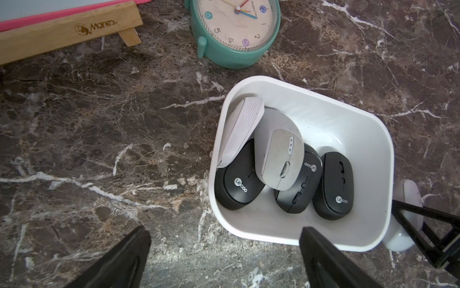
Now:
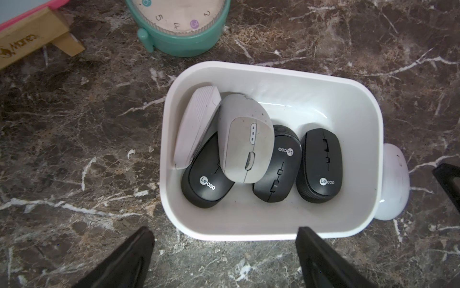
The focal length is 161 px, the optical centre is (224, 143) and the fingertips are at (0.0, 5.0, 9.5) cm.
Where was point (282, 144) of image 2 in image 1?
[307, 159]
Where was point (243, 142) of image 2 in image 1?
[282, 151]
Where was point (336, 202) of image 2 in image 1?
[348, 221]
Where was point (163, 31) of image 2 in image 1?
[222, 42]
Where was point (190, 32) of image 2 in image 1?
[244, 48]
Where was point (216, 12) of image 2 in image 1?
[265, 37]
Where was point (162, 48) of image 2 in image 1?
[211, 56]
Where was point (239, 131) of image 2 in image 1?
[280, 141]
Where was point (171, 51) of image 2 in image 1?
[219, 61]
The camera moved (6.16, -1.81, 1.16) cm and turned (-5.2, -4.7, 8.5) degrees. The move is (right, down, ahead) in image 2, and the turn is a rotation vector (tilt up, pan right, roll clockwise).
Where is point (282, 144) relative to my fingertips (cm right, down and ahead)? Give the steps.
Same point in image 1: (307, 159)
Lens distortion: small
Corrected for the turn = (307, 159) rotated by (5.2, 4.7, -8.5) degrees = (325, 131)
Disparity in x = 325 − 282 = 43 px
Pixels from centre = 325 − 224 = 101 px
Depth = (focal length × move right − pixels from centre × move ahead) ÷ disparity = (161 × 6.16 − 101 × 1.16) ÷ 43 = (991.76 − 117.16) ÷ 43 = 874.6 ÷ 43 = 20.3 cm
Right of the camera ≈ 7.2 cm
Down from the camera ≈ 0.0 cm
From the fingertips = (right, down, depth) − fingertips = (7.2, 0.0, 20.3) − (0.0, 5.0, 9.5) = (7.2, -5.0, 10.8) cm
Is that point where the fingertips would close? no
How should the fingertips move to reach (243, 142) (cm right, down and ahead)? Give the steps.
Same point in image 1: (282, 151)
Lens distortion: small
Corrected for the turn = (282, 151) rotated by (5.2, 4.7, -8.5) degrees = (297, 126)
Disparity in x = 297 − 243 = 54 px
Pixels from centre = 297 − 224 = 73 px
Depth = (focal length × move right − pixels from centre × move ahead) ÷ disparity = (161 × 6.16 − 73 × 1.16) ÷ 54 = (991.76 − 84.68) ÷ 54 = 907.08 ÷ 54 = 16.8 cm
Right of the camera = (x − centre x) × depth ÷ focal length = (243 − 224) × 16.8 ÷ 161 = 2.0 cm
Down from the camera = (y − centre y) × depth ÷ focal length = (142 − 143) × 16.8 ÷ 161 = -0.1 cm
From the fingertips = (right, down, depth) − fingertips = (2.0, -0.1, 16.8) − (0.0, 5.0, 9.5) = (2.0, -5.1, 7.3) cm
Is that point where the fingertips would close? no
